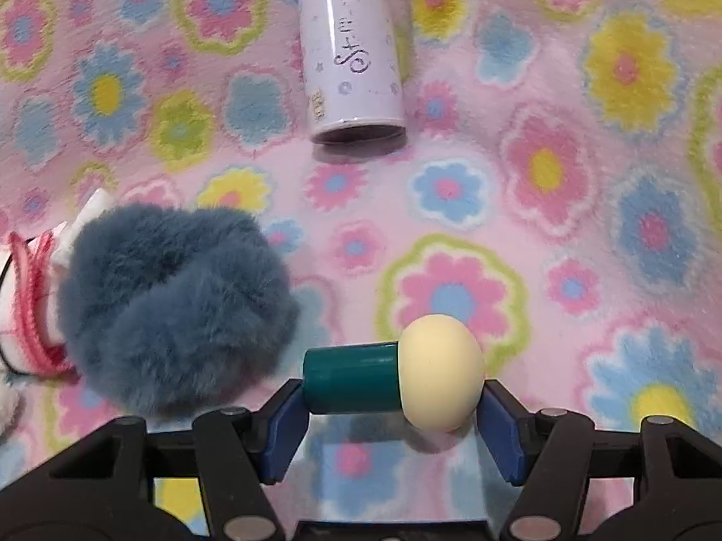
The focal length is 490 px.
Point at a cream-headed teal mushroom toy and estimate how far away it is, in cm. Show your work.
Position in the image: (428, 375)
Edges: (306, 353), (483, 380)
Apparent span = √((483 - 306)² + (380 - 353)²) = 179 px
True span ≈ 5.2 cm
Depth = focal length × true span / apparent span = 490 × 5.2 / 179 = 14.2 cm
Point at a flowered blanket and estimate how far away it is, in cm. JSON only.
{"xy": [649, 178], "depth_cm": 17.5}
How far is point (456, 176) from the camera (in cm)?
27.4
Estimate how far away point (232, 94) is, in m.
0.314
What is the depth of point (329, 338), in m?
0.215
